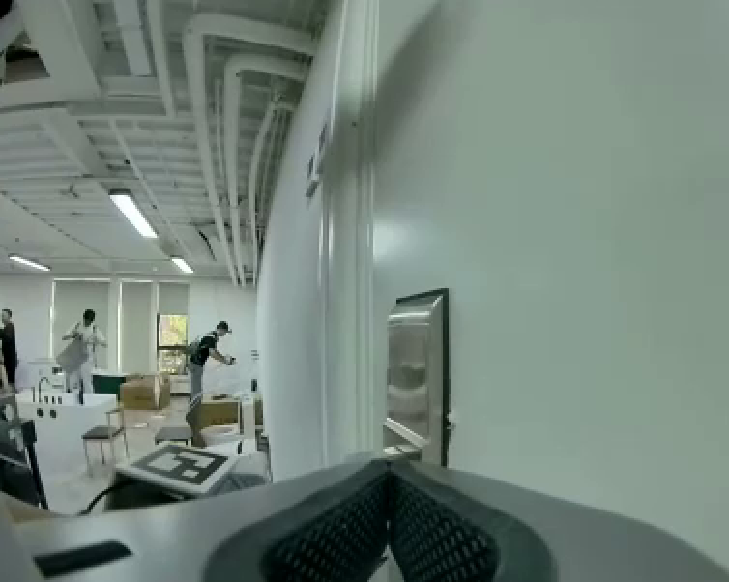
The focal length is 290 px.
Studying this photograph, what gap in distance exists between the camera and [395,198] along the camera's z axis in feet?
0.906

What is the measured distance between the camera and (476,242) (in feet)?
0.557

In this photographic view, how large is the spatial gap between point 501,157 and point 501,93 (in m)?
0.044

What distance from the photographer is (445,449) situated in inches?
6.86

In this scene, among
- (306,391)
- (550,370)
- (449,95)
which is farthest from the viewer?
(306,391)

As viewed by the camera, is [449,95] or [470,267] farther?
[449,95]

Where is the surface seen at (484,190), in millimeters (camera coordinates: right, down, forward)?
(71, -62, 166)

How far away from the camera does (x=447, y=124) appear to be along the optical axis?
0.667 ft

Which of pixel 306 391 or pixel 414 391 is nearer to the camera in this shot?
pixel 414 391

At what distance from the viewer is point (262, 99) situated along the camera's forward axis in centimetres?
154.1

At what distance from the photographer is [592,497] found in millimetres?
82

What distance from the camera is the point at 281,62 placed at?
1106 mm

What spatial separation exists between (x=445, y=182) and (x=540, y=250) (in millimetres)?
100

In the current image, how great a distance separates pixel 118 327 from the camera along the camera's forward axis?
349.4 centimetres

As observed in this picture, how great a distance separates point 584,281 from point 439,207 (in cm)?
12.4

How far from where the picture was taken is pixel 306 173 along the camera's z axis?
794mm

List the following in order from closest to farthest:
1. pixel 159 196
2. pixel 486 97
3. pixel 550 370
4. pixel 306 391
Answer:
pixel 550 370, pixel 486 97, pixel 306 391, pixel 159 196

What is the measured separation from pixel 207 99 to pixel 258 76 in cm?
29.6

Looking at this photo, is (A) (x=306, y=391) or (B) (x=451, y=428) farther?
(A) (x=306, y=391)

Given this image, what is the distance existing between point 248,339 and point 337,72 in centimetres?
403.2

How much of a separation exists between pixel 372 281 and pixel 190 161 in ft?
8.973

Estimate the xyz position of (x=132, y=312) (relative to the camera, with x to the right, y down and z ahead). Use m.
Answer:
(-3.265, 0.227, 3.579)

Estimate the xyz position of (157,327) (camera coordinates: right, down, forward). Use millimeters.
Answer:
(-2888, 451, 3649)
